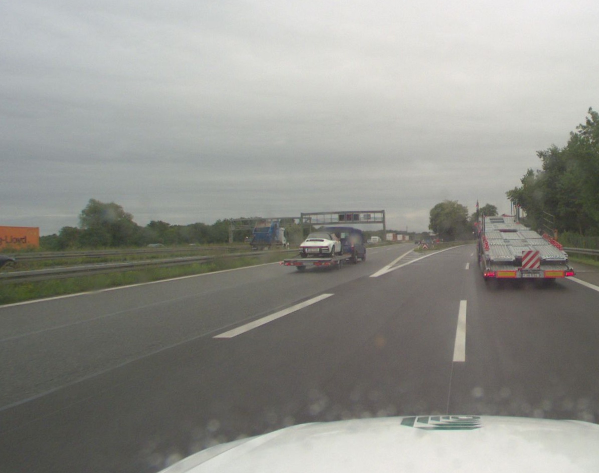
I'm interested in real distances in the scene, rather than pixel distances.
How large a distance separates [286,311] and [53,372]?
193 inches

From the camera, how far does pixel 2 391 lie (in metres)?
6.12

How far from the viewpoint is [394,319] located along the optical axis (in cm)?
909

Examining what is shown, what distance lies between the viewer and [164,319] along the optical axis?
10.6m

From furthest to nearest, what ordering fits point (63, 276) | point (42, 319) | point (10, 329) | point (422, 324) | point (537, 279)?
point (63, 276) > point (537, 279) > point (42, 319) > point (10, 329) > point (422, 324)

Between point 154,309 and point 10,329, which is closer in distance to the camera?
point 10,329

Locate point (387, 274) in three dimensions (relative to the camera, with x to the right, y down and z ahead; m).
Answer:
(3.86, 1.62, 20.73)

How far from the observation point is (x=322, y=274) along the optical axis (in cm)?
2173

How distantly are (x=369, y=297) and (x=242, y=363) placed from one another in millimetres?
6746

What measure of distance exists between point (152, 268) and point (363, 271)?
8.60 meters

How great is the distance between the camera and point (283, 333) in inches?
329

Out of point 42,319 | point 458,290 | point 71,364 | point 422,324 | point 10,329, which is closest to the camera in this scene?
point 71,364

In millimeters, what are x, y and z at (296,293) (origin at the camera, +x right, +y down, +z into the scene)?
(80, 1602, 14290)

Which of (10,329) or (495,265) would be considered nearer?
(10,329)

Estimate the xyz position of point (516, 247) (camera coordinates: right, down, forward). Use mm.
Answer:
(7151, 381, 14892)

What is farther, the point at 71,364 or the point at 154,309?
the point at 154,309

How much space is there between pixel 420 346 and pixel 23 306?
430 inches

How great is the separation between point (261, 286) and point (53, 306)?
5727 millimetres

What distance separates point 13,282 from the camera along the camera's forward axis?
15.2 m

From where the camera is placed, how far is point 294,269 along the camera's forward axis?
2397 cm

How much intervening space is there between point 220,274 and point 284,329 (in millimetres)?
15548

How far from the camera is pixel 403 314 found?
9553 mm

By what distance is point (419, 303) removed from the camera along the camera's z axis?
1113 centimetres
